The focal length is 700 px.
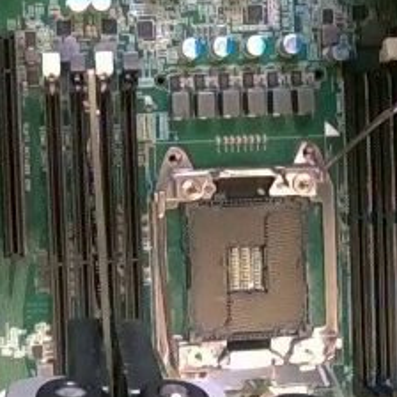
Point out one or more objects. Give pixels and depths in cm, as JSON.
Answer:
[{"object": "ram", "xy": [98, 193], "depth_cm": 28.6}, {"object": "CPU socket", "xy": [240, 271], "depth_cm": 30.6}]

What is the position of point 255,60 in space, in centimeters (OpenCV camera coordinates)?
(2.3, -5.8, 30.0)

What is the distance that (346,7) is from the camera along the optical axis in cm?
30.8

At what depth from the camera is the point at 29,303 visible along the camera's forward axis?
289 mm

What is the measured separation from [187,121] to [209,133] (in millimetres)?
11

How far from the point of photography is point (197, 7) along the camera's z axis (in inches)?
11.54

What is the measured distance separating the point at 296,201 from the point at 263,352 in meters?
0.065

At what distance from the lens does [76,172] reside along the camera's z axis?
285 millimetres

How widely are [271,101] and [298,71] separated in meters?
0.019

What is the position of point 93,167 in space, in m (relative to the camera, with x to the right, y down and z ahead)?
(-0.043, -0.013, 0.286)

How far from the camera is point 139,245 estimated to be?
29.3 cm

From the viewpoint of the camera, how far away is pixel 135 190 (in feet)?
0.950

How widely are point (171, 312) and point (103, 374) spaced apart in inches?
7.01

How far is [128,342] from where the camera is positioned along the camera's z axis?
0.141 m

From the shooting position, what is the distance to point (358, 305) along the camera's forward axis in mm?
315
